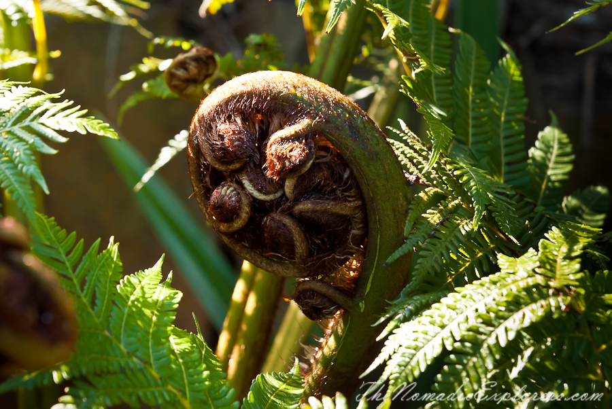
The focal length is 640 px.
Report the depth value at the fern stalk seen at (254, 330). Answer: 28.5 centimetres
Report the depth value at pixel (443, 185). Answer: 22.5 centimetres
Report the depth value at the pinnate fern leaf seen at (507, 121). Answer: 27.9 centimetres
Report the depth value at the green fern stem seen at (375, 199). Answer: 21.1 centimetres
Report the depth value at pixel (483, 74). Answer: 26.8 centimetres
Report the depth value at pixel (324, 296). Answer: 21.5 centimetres
